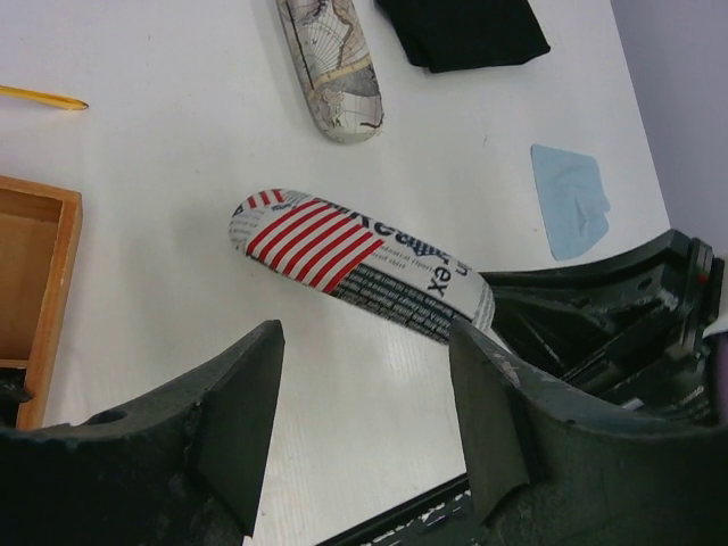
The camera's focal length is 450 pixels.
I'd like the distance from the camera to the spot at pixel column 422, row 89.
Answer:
It's 43.8 cm away.
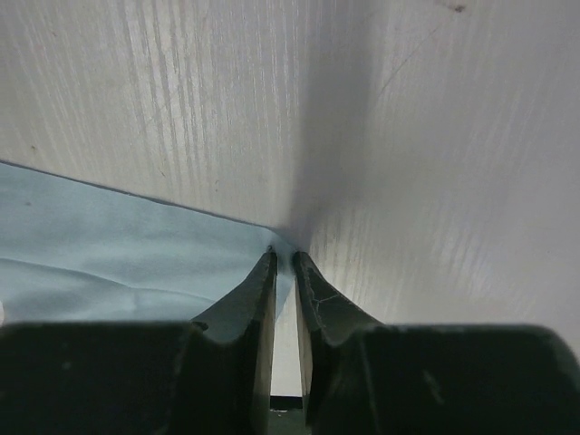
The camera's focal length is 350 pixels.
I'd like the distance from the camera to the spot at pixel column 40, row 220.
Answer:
It's 14.4 cm away.
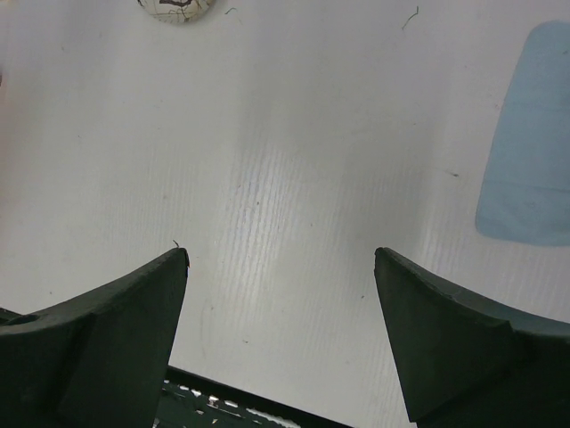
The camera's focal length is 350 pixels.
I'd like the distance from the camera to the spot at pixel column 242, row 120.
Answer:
It's 27.5 cm away.
